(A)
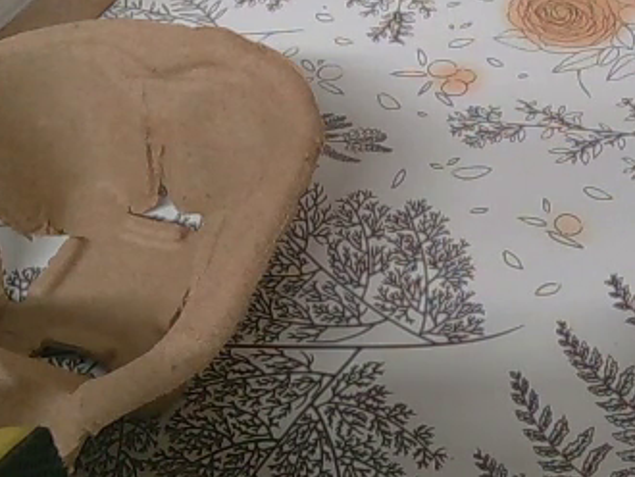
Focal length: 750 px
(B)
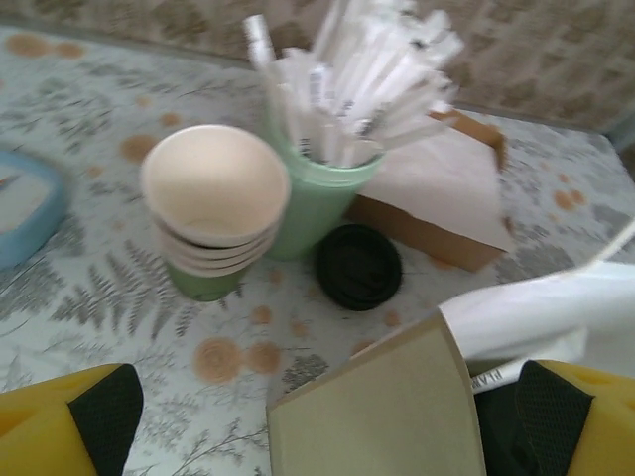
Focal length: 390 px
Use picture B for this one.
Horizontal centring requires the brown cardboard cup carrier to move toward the left.
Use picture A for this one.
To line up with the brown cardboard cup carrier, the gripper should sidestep left.
